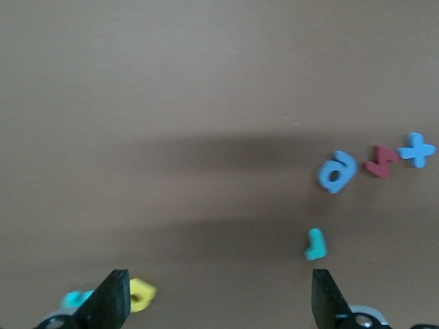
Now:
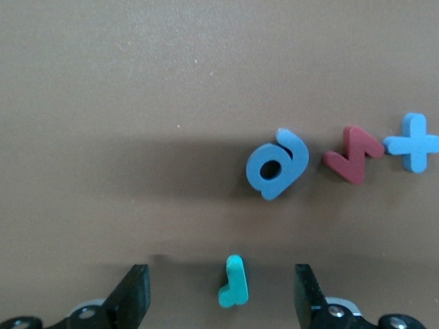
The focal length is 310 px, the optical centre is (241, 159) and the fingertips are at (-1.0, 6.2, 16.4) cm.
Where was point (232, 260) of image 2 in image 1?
[313, 232]
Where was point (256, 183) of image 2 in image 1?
[325, 184]
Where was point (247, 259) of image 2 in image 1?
[324, 229]
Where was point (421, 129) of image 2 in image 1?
[420, 142]
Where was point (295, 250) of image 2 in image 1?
[352, 222]
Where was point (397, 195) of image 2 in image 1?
[409, 182]
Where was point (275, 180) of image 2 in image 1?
[337, 181]
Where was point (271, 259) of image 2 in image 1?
[337, 229]
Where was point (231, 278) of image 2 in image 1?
[313, 242]
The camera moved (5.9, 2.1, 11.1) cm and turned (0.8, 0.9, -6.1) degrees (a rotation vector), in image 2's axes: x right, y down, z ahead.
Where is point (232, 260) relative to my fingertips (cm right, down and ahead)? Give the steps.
In image 1: (313, 232)
Lens distortion: small
Corrected for the turn = (313, 232) rotated by (-0.8, -0.9, 6.1) degrees = (300, 243)
Disparity in x = 300 − 232 = 68 px
Pixels from centre = 300 − 241 = 59 px
Depth = (focal length × move right − pixels from centre × move ahead) ÷ disparity = (310 × 5.9 − 59 × 11.1) ÷ 68 = (1829 − 654.9) ÷ 68 = 1174.1 ÷ 68 = 17.3 cm
Right of the camera = (x − centre x) × depth ÷ focal length = (232 − 241) × 17.3 ÷ 310 = -0.5 cm
Down from the camera = (y − centre y) × depth ÷ focal length = (260 − 159) × 17.3 ÷ 310 = 5.6 cm
From the fingertips = (right, down, depth) − fingertips = (-0.5, 5.6, 17.3) − (-1.0, 6.2, 16.4) = (0.5, -0.6, 0.9) cm
Is that point where the fingertips would close? maybe
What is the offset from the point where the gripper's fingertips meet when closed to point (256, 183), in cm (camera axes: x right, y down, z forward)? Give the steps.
In image 1: (325, 184)
Lens distortion: small
Corrected for the turn = (325, 184) rotated by (-0.8, -0.9, 6.1) degrees = (317, 197)
Disparity in x = 317 − 256 = 61 px
Pixels from centre = 317 − 241 = 76 px
Depth = (focal length × move right − pixels from centre × move ahead) ÷ disparity = (310 × 5.9 − 76 × 11.1) ÷ 61 = (1829 − 843.6) ÷ 61 = 985.4 ÷ 61 = 16.2 cm
Right of the camera = (x − centre x) × depth ÷ focal length = (256 − 241) × 16.2 ÷ 310 = 0.8 cm
Down from the camera = (y − centre y) × depth ÷ focal length = (183 − 159) × 16.2 ÷ 310 = 1.3 cm
From the fingertips = (right, down, depth) − fingertips = (0.8, 1.3, 16.2) − (-1.0, 6.2, 16.4) = (1.8, -4.9, -0.2) cm
Is that point where the fingertips would close? no
